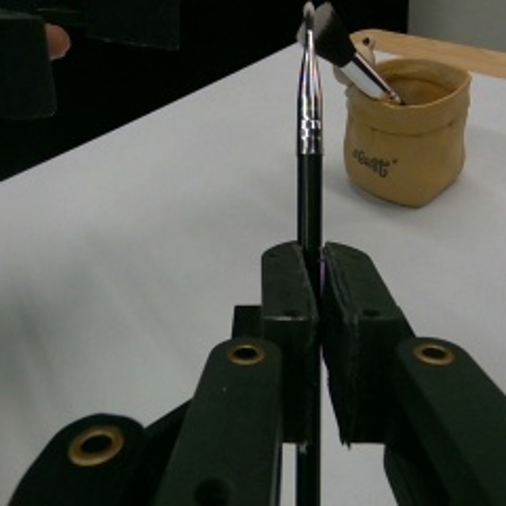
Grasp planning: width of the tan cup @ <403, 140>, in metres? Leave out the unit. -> 0.075
